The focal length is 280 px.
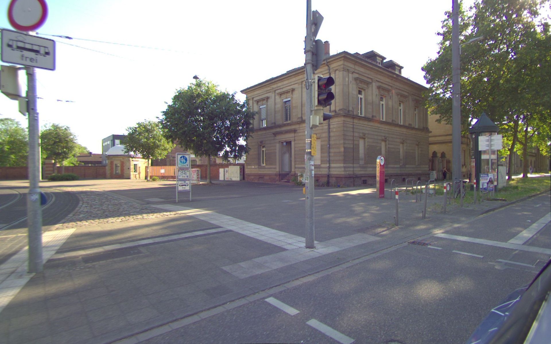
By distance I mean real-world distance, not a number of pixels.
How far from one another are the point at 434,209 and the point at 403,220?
2.95 metres

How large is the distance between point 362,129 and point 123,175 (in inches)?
1390

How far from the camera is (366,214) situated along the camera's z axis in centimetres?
928

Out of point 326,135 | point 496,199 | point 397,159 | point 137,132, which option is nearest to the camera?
point 496,199

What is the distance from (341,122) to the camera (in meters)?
21.6

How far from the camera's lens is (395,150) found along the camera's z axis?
26.4 metres

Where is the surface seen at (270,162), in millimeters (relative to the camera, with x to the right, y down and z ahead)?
(-108, -621, 28038)

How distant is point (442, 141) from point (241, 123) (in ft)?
92.4

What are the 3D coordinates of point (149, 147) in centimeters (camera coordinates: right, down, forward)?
(-1385, -229, 3238)

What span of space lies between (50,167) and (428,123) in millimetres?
53470

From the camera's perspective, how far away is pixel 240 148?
85.8 ft

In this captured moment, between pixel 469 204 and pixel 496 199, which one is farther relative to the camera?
pixel 496 199

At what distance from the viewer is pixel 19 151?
4825 cm

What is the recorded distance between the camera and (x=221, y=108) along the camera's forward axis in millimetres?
22646

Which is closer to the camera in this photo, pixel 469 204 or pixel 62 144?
pixel 469 204

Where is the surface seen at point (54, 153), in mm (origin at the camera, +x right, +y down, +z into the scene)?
(-28837, -1962, 37855)

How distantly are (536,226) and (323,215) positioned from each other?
5569mm

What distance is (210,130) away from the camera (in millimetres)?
22652

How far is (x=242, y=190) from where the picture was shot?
18800 millimetres

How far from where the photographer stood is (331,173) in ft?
72.6

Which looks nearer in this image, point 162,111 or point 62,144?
point 162,111

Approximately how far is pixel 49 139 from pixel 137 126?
51.0 feet

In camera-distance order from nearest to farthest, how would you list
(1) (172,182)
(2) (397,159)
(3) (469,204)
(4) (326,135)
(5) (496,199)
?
(3) (469,204) < (5) (496,199) < (4) (326,135) < (2) (397,159) < (1) (172,182)
